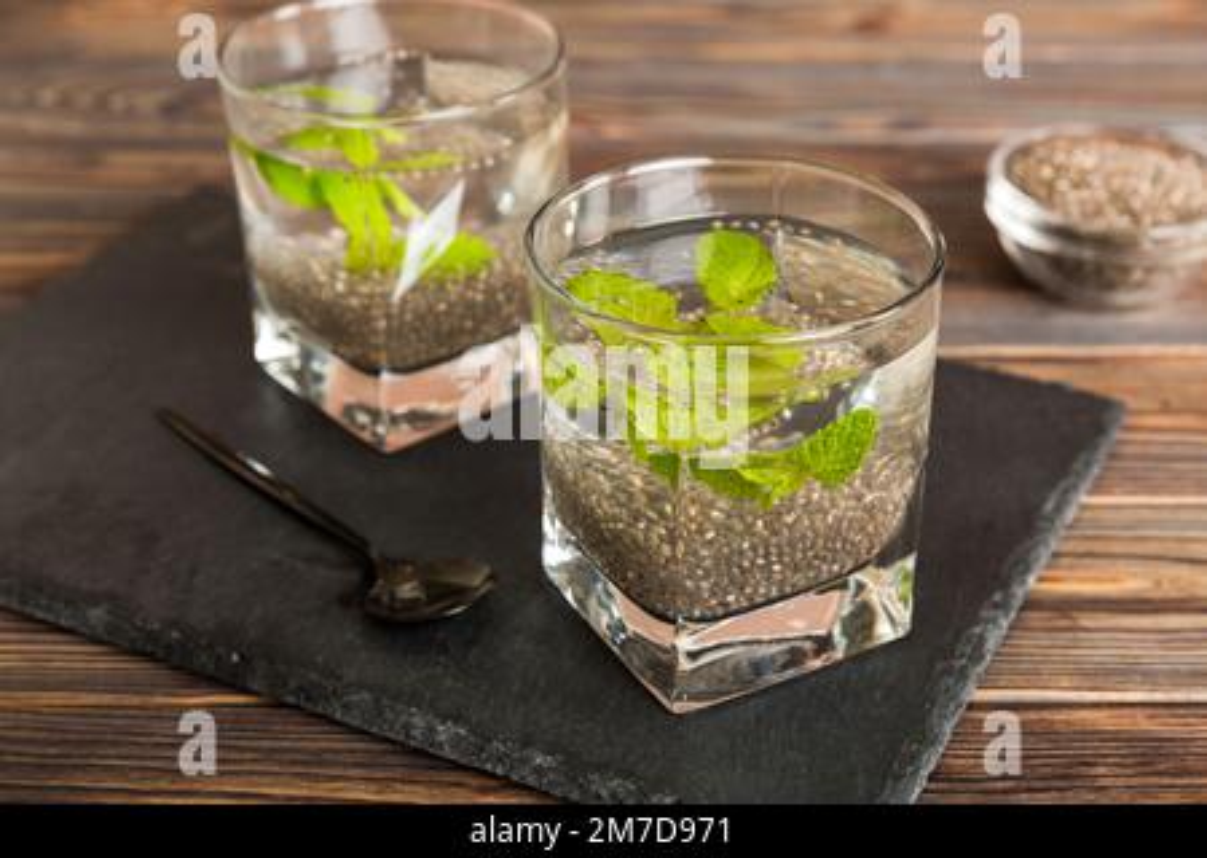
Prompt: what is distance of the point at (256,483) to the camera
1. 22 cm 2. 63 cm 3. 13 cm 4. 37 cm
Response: 2.

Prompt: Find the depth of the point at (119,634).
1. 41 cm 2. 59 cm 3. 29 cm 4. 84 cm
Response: 2.

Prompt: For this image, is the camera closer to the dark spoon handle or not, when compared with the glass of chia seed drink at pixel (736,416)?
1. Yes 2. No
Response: 2.

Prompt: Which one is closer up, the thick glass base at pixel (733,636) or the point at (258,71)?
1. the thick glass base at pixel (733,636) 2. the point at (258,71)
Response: 1.

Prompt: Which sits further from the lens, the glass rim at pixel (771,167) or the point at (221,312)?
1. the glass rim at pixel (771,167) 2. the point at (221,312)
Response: 2.

